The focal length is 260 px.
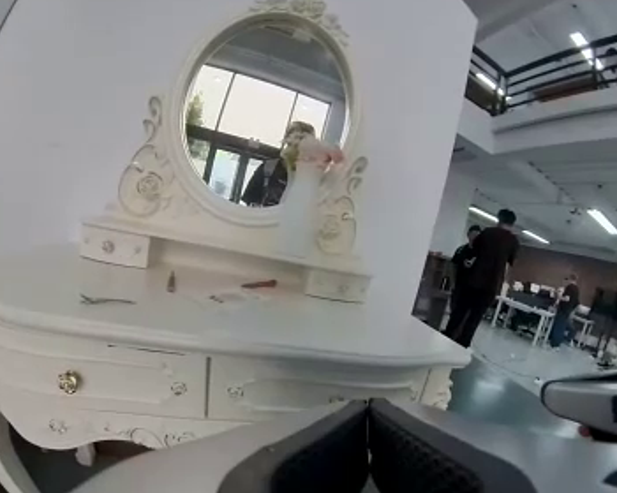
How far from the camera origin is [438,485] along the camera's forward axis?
52mm

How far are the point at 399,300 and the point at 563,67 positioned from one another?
3427 millimetres

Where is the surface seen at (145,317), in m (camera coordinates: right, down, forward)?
(-0.237, 0.095, 0.359)

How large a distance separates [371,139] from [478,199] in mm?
4205

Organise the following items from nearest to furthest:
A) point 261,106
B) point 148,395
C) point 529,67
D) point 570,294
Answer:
point 148,395 → point 261,106 → point 529,67 → point 570,294

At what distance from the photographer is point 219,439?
0.244 ft

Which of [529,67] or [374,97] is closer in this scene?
[374,97]

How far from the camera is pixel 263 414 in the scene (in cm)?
38.2

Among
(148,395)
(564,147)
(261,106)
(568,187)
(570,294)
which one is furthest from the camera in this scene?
(570,294)

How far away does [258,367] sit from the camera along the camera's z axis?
37.2 centimetres

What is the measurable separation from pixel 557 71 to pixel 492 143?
3.962ft

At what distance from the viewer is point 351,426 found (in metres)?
0.085

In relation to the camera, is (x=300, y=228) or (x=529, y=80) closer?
(x=300, y=228)

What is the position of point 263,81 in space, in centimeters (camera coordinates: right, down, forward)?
(-14.1, -46.6, 71.8)

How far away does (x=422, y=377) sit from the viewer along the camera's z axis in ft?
1.448

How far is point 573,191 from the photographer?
9.338 feet

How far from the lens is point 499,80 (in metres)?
2.609

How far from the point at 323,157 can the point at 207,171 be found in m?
0.311

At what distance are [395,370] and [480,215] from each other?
4629 mm

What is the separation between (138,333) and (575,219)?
227.06 inches

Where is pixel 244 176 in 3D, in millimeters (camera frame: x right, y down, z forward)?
(-177, -190, 736)

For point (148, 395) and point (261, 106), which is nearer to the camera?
point (148, 395)

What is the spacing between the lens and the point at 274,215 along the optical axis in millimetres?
728
